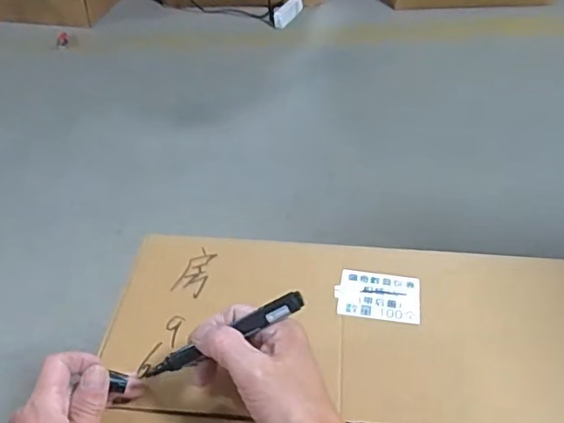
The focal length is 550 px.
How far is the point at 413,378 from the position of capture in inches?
19.02

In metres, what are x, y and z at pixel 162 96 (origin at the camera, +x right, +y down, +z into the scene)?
(-0.349, -0.336, 1.603)

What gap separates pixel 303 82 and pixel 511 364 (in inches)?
48.74

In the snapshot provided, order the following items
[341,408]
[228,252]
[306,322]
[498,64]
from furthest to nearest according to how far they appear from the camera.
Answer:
[498,64], [228,252], [306,322], [341,408]

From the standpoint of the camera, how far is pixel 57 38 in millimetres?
1846

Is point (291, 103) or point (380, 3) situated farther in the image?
point (380, 3)

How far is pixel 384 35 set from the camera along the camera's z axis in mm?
2026

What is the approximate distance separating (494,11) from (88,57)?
4.832ft

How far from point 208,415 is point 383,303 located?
201 mm

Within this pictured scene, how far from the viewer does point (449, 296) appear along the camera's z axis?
555mm

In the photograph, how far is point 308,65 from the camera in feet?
5.581

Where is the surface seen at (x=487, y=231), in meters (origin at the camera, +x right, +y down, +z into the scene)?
(0.447, 0.043, 1.191)

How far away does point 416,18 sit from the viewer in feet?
6.868

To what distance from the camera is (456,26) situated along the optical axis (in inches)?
81.08

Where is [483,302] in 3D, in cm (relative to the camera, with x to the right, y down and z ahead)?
(20.4, 9.2, 55.5)

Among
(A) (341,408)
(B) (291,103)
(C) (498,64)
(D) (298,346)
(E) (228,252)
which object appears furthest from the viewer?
(C) (498,64)

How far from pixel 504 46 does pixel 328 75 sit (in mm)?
778

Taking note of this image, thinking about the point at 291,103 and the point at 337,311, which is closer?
the point at 337,311

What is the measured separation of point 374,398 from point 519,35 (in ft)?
6.105

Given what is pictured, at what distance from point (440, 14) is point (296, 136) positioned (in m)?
1.065

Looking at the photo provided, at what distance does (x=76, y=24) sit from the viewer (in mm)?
1909

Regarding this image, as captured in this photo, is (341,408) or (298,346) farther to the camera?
(341,408)

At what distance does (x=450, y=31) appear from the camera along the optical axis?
2055 mm
